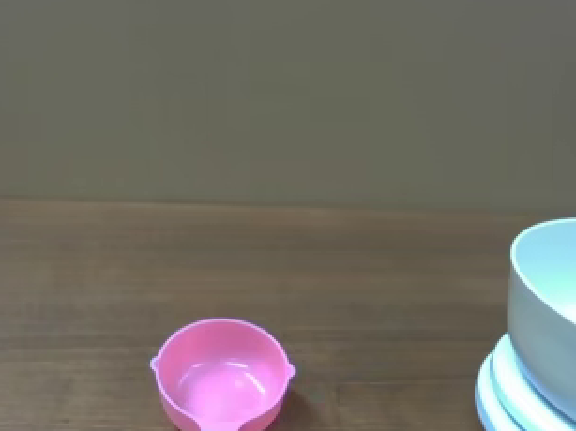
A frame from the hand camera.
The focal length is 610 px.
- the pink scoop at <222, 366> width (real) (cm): 7.5
